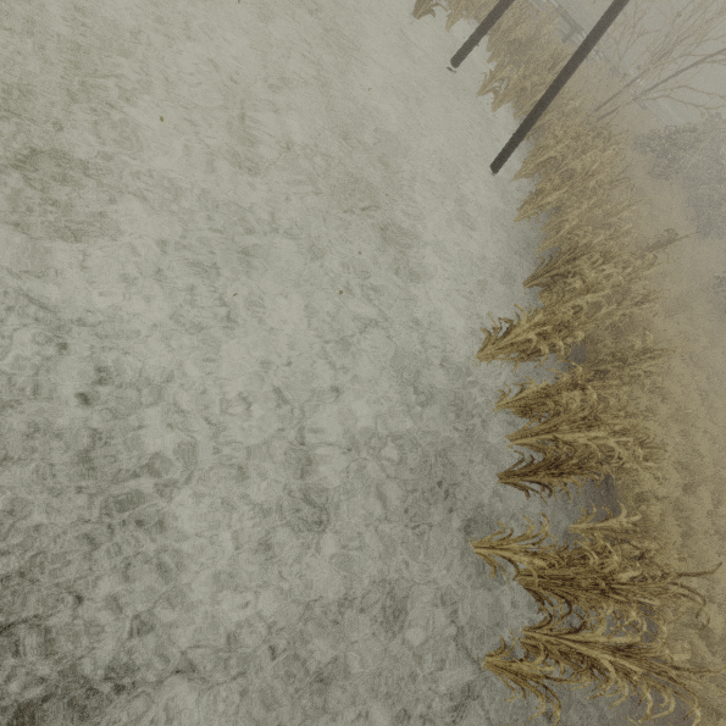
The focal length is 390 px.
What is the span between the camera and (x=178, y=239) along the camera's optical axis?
5.03m

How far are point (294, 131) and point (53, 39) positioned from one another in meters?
3.43

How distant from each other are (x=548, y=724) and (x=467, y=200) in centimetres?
970

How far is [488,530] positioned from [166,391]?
5.04m

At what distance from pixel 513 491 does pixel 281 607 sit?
427cm

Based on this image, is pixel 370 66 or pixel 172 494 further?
pixel 370 66

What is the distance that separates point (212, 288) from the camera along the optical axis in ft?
16.5

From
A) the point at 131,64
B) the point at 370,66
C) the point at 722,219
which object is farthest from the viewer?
the point at 722,219

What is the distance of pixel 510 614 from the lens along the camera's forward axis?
577 centimetres

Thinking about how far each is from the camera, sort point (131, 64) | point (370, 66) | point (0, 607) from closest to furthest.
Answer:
point (0, 607) → point (131, 64) → point (370, 66)

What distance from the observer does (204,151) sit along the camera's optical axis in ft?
18.9

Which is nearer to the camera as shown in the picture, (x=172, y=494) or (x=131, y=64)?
(x=172, y=494)

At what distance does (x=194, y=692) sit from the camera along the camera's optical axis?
3553 mm

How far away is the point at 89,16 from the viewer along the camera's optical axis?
5512 mm

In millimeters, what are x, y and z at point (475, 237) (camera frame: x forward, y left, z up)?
(8929, -2557, 2874)

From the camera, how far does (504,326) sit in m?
8.27

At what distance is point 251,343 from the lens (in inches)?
199

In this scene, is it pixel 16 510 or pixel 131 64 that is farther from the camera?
pixel 131 64

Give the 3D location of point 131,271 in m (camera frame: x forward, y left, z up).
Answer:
(4.56, 2.73, 1.08)

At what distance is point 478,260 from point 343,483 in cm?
597

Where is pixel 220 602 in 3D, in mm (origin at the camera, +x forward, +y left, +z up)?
(3895, 1428, -2386)

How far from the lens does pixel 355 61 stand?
29.1ft
